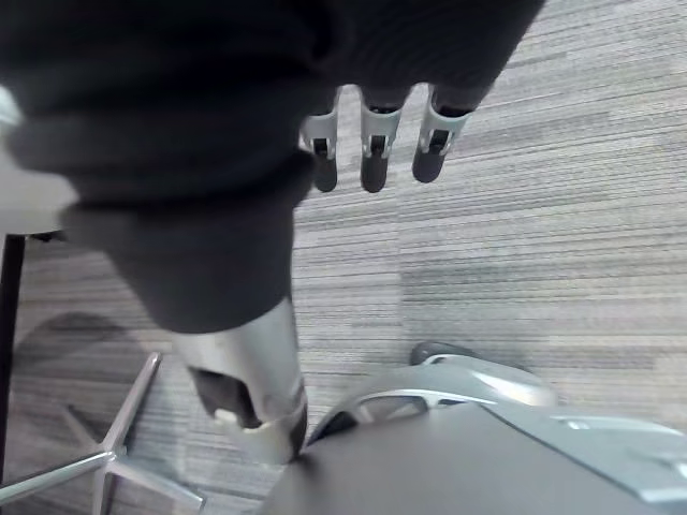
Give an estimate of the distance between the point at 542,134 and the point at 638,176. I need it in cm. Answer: Around 15.4 cm.
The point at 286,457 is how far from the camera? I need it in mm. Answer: Looks like 99 mm.
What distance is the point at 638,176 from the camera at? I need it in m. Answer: Estimated at 0.487 m.
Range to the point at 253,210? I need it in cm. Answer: About 5.0 cm.
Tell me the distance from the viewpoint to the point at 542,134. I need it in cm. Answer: 54.9 cm.
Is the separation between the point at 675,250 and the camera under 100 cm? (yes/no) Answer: Yes
